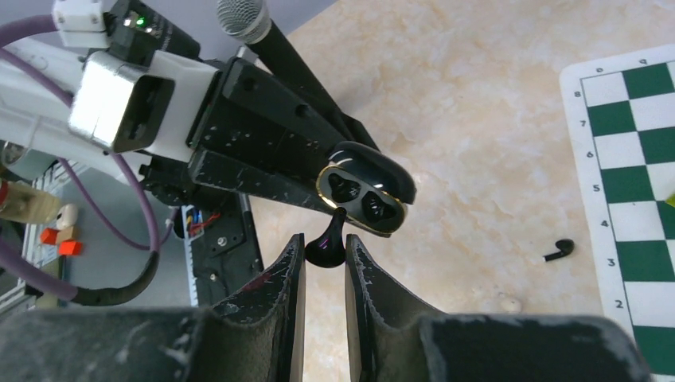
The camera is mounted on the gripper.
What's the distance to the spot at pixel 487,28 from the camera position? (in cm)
Looks like 45.7 centimetres.
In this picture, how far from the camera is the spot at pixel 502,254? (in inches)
That's 14.2 inches.
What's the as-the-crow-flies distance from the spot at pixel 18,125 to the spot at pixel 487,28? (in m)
It's about 0.553 metres.
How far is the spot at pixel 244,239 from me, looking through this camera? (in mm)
Around 507 millimetres.
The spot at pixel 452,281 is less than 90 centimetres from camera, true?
yep
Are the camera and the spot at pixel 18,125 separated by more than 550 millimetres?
nope
